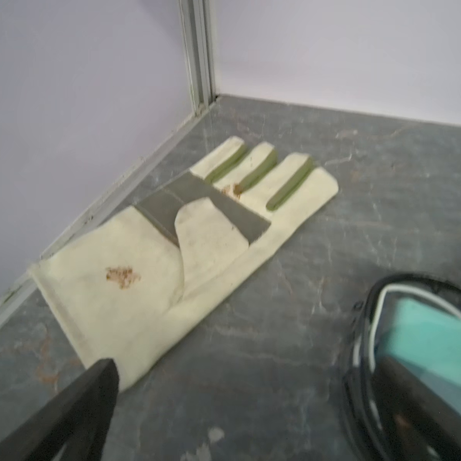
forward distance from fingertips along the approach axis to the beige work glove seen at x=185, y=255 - 4.4 in
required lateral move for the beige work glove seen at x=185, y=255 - Left
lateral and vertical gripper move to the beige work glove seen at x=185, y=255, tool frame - Left: 1.7 in / down: 0.9 in
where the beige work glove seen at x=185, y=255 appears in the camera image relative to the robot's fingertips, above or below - Above
